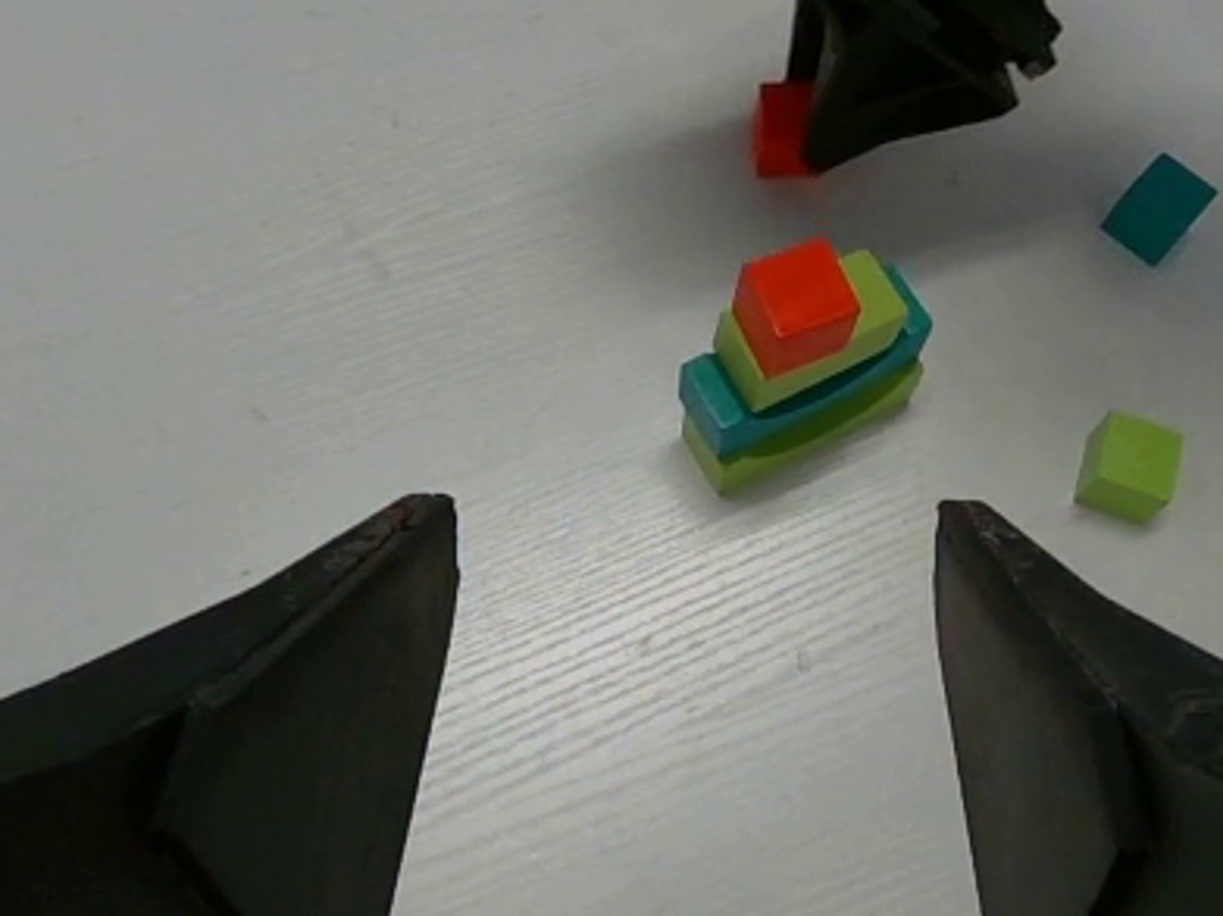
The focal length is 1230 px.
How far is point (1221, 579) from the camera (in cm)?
40.1
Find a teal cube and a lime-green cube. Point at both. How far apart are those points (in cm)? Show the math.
Teal cube: at (1165, 204), depth ≈ 43.1 cm
Lime-green cube: at (1127, 470), depth ≈ 39.0 cm
Difference in the image plane ≈ 9.5 cm
Depth difference = 43.1 - 39.0 = 4.1 cm
Straight-line distance = √(difference in the image plane² + depth difference²) = √(9.5² + 4.1²) = 10.3 cm
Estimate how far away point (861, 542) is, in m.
0.397
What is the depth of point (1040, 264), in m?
0.445
